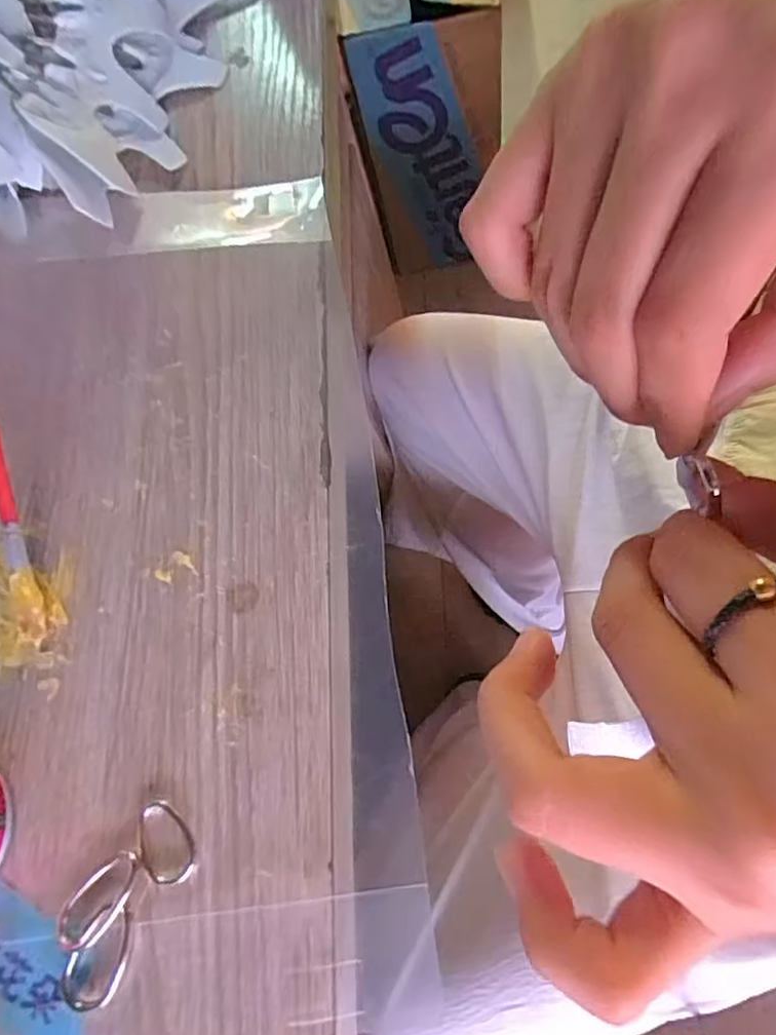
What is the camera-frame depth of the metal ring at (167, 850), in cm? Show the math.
Opposite edges: (165, 799), (165, 887)
Physical span across the line of sight ~ 3.1 cm
Apparent span = 887 - 799 = 88 px
Focal length ~ 600 px
Depth = focal length * physical span / apparent span = 600 * 3.1 / 88 = 21.1 cm
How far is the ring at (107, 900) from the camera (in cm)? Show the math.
Opposite edges: (138, 859), (59, 946)
Physical span across the line of sight ~ 4.0 cm
Apparent span = sqrt((138 - 59)**2 + (946 - 859)**2) = 118 px
Depth = focal length * physical span / apparent span = 600 * 4.0 / 118 = 20.3 cm
